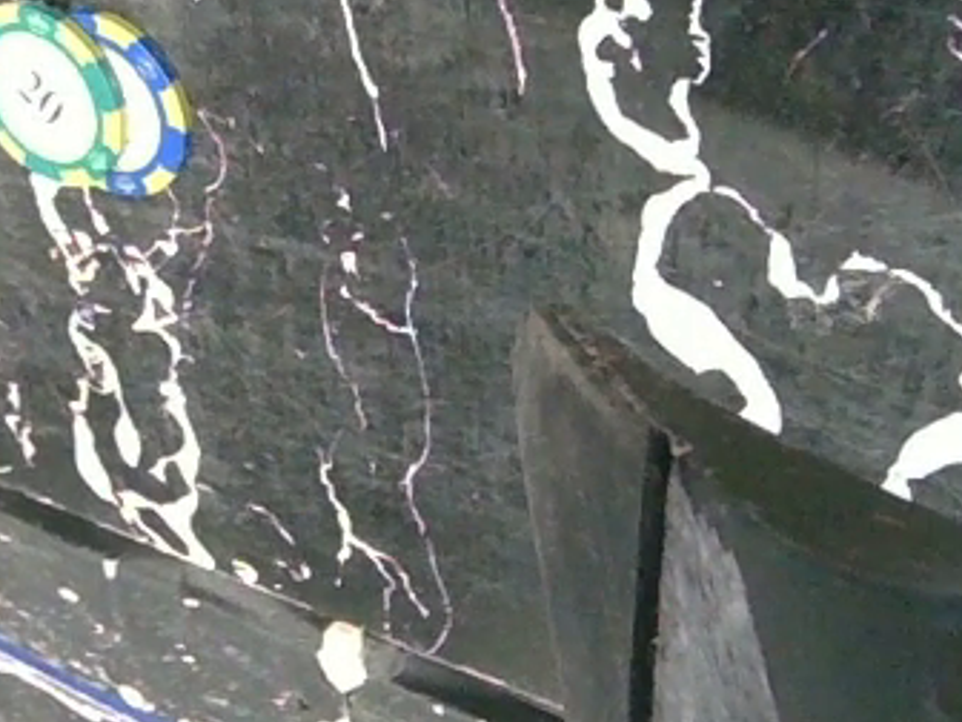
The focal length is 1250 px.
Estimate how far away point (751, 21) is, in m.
0.172
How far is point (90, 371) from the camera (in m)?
0.295
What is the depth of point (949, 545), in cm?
7.4
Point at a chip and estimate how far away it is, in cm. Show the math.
Pixel: (41, 78)
Edges: (6, 5), (90, 187)
Apparent size = √((90 - 6)² + (187 - 5)²) = 200 px
Real size ≈ 4.0 cm
Distance = focal length × real size / apparent size = 1250 × 4.0 / 200 = 25.0 cm
